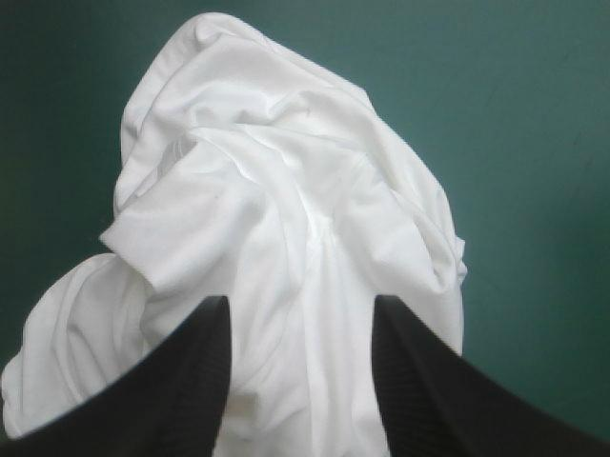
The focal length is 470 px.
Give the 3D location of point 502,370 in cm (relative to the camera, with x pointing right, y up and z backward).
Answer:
(12.4, -10.2, -29.2)

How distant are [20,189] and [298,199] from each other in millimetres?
184

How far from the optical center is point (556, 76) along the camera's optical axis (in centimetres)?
34.3

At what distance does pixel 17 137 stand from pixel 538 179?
34.9cm

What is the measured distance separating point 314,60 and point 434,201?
0.439 feet

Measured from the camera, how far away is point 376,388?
11.5 centimetres

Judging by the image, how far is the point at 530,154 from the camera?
0.327 meters

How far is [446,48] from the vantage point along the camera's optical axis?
0.346 meters

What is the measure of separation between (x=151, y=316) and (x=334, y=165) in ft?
0.422

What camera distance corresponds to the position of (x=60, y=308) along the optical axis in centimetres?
26.6

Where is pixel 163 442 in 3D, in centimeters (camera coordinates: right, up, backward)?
(-1.9, -3.3, -6.6)

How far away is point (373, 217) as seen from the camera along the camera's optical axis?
26.1cm

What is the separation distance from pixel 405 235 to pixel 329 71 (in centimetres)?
13.4

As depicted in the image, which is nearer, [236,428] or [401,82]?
[236,428]

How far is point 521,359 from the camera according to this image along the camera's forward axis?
29.4 centimetres

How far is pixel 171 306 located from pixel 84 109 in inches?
7.06

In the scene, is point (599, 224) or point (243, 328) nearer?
point (243, 328)

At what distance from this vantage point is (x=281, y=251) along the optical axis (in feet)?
0.787

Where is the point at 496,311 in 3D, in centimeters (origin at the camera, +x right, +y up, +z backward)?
(12.3, -6.8, -30.0)

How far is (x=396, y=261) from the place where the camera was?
252mm
